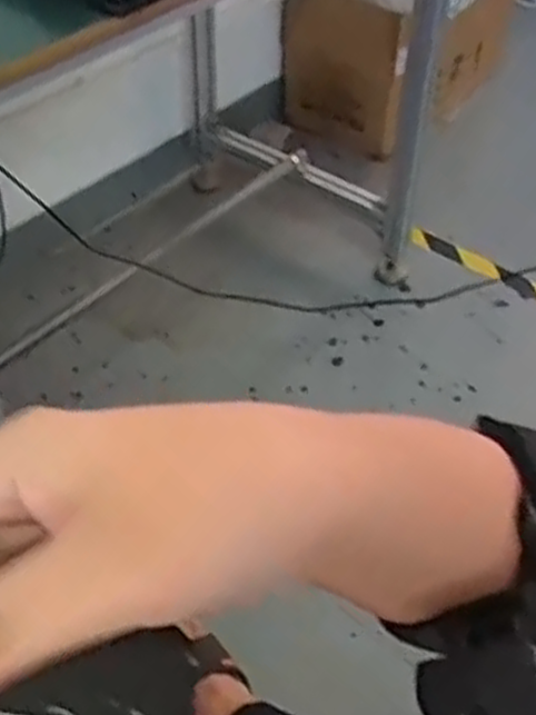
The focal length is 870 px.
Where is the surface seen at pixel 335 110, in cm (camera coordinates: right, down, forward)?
(14.4, -52.7, 183.4)

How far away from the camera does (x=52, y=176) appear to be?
148.4 cm

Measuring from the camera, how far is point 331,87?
1.797 m

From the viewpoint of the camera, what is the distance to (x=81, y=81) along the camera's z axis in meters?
1.459

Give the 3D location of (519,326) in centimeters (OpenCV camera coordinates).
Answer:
(44.8, -5.6, 155.3)

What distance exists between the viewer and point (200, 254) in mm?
1747

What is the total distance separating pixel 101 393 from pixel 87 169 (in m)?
0.426

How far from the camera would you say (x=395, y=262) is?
65.50 inches

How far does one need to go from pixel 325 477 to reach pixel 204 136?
1590 millimetres

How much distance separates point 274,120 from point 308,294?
1.576 feet

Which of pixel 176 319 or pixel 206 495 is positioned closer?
pixel 206 495

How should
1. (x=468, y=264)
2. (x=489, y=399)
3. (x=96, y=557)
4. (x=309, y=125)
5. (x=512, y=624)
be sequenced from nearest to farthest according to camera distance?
(x=96, y=557) < (x=512, y=624) < (x=489, y=399) < (x=468, y=264) < (x=309, y=125)

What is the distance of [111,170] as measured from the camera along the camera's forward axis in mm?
1632

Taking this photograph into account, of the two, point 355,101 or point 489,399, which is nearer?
point 489,399

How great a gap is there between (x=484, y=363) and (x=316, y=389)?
11.47 inches

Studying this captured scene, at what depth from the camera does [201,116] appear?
1.673 metres

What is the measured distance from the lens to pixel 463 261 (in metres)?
1.673

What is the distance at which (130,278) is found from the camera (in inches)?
60.16

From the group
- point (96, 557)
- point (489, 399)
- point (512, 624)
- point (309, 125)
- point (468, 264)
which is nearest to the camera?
point (96, 557)

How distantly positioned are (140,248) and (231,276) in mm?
199

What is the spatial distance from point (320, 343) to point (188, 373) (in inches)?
9.39

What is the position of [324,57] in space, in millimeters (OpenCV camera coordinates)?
(116, -620, 1768)

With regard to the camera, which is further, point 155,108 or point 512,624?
point 155,108
